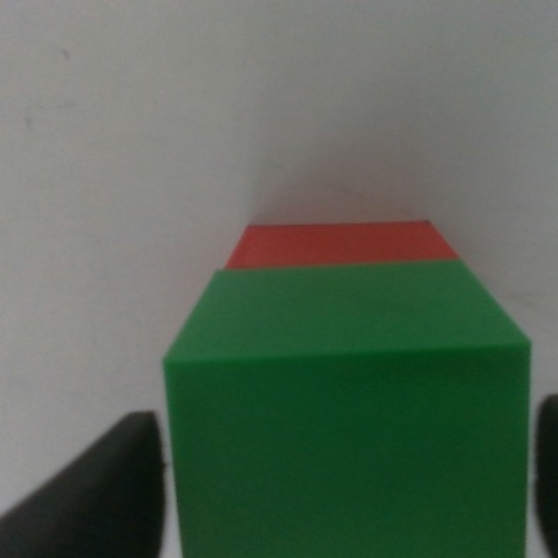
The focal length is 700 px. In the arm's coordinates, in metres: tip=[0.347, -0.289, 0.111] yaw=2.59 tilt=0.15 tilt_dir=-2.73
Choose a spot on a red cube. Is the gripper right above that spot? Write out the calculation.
Red cube: at (338, 245)
Where the gripper would land: (357, 462)
Gap right in the picture ≈ 0.002 m
Gap up in the picture ≈ 0.027 m
Picture right, in the arm's axes = (cos(yaw), sin(yaw)) = (cos(2.59), sin(2.59)) = (-0.852, 0.524)
Picture up, in the arm's axes = (-sin(yaw), cos(yaw)) = (-0.524, -0.852)
Move = gap right × picture right + gap up × picture up = 0.002 × (-0.852, 0.524) + 0.027 × (-0.524, -0.852) = (-0.016, -0.022) m
Target = tip + move = (0.347, -0.289) + (-0.016, -0.022) = (0.331, -0.311) m
Length of the move = √((-0.016)² + (-0.022)²) = 0.027 m
Lined up (within 0.02 m)? 0.027 ≥ 0.02, so no
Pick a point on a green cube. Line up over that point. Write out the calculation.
Green cube: at (351, 405)
Where the gripper would land: (357, 462)
Gap right in the picture ≈ -0.003 m
Gap up in the picture ≈ 0.018 m
Picture right, in the arm's axes = (cos(yaw), sin(yaw)) = (cos(2.59), sin(2.59)) = (-0.852, 0.524)
Picture up, in the arm's axes = (-sin(yaw), cos(yaw)) = (-0.524, -0.852)
Move = gap right × picture right + gap up × picture up = -0.003 × (-0.852, 0.524) + 0.018 × (-0.524, -0.852) = (-0.007, -0.017) m
Target = tip + move = (0.347, -0.289) + (-0.007, -0.017) = (0.340, -0.306) m
Length of the move = √((-0.007)² + (-0.017)²) = 0.018 m
Lined up already (within 0.02 m)? 0.018 < 0.02, so yes
